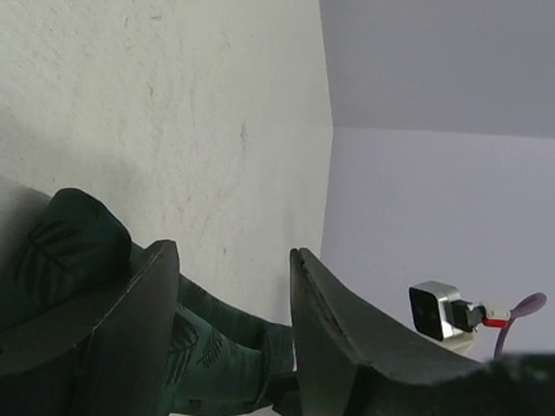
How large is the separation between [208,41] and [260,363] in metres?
0.224

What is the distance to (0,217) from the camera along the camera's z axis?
105 mm

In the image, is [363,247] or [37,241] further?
[363,247]

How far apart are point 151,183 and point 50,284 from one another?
0.073 metres

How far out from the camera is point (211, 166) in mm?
244

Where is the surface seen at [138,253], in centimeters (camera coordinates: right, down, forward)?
(-3.9, 1.3, 14.4)

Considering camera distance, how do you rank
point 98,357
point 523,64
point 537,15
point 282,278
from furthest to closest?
point 523,64
point 537,15
point 282,278
point 98,357

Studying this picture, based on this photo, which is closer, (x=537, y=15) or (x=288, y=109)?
(x=288, y=109)

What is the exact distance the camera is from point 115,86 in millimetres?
147

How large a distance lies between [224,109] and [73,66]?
13.6 centimetres

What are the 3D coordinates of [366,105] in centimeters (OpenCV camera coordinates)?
(14.9, -17.4, 88.9)

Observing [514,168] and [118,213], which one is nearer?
[118,213]

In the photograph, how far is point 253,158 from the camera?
328 mm

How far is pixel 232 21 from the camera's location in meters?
0.257

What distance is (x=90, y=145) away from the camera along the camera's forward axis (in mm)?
137

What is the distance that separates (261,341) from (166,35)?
0.793 feet

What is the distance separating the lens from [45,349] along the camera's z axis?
73 mm

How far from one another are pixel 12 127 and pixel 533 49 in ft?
2.284

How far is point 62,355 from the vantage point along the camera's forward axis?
68 mm

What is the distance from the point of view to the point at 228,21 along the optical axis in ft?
0.817

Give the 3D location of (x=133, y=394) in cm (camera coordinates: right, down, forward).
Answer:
(-2.7, 3.5, 9.7)

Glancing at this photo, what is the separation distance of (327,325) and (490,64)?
714mm

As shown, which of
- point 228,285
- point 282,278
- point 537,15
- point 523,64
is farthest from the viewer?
point 523,64
